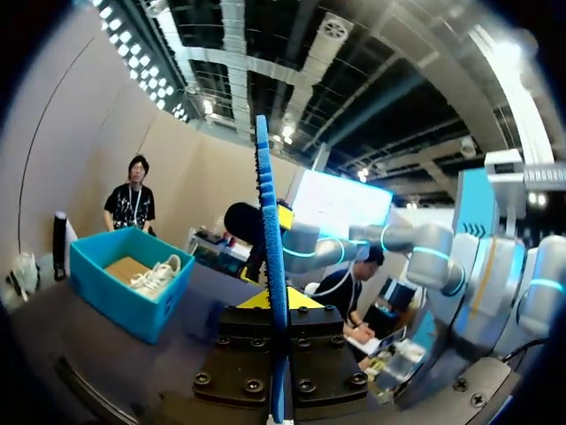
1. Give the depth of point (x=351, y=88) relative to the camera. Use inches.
145.0 inches.
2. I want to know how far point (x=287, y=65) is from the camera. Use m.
3.428 meters.
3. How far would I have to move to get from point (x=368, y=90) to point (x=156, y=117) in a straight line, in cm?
450.9 centimeters.
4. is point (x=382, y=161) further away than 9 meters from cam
No.
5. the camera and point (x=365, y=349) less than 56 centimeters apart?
No.
